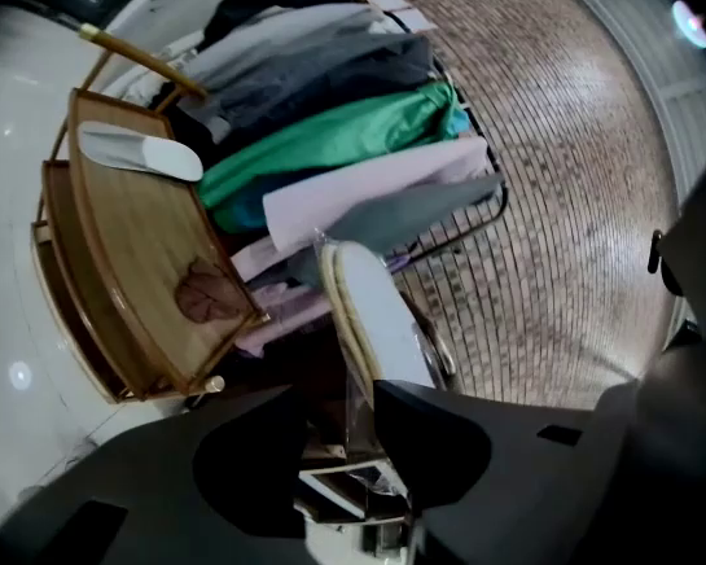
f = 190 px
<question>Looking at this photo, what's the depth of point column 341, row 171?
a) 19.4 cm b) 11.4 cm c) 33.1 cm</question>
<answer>c</answer>
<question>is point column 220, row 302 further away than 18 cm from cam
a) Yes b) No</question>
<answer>a</answer>
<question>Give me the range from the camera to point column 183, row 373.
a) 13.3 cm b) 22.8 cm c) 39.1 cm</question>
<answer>b</answer>
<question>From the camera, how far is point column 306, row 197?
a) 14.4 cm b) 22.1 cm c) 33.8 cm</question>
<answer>c</answer>
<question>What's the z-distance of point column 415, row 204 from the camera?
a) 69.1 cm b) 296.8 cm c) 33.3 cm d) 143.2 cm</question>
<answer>c</answer>
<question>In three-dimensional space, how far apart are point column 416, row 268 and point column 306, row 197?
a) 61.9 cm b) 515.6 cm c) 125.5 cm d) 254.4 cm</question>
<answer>a</answer>
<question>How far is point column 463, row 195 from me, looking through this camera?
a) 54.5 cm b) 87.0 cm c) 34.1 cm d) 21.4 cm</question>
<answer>c</answer>
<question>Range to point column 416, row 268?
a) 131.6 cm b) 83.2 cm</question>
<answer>b</answer>
